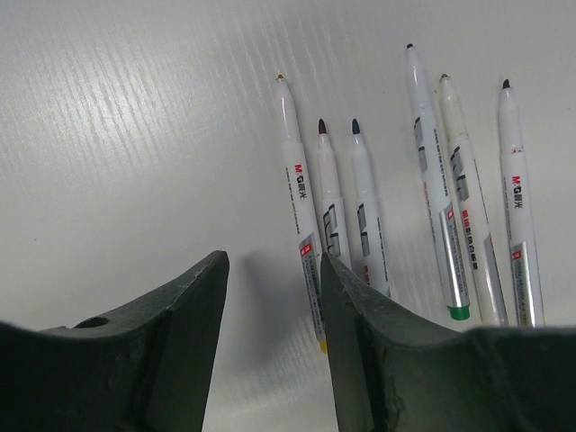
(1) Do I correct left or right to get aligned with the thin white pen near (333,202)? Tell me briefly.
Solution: That's right.
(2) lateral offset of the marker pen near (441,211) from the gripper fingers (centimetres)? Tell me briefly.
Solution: From here, 6.9 centimetres to the right.
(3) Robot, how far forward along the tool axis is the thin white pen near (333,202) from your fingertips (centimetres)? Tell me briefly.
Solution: Roughly 2.7 centimetres.
